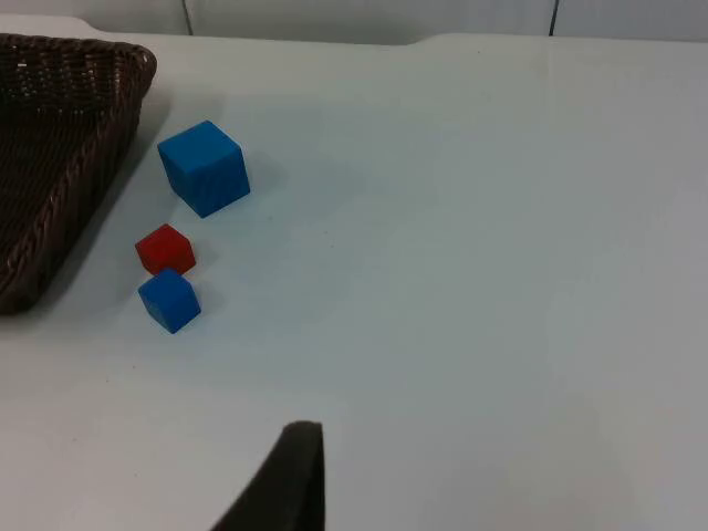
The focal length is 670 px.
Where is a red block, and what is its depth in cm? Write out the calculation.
Location: (165, 250)
Opposite edges: (144, 268), (188, 239)
Apparent size = √((188 − 144)² + (268 − 239)²) = 53 px
Real size ≈ 4.1 cm
Distance = focal length × real size / apparent size = 670 × 4.1 / 53 = 51.8 cm
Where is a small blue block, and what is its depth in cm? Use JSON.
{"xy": [169, 300], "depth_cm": 47.3}
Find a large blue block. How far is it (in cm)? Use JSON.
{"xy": [204, 167], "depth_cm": 53.0}
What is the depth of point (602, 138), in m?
0.613
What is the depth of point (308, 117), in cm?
65.3
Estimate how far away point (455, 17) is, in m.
0.741
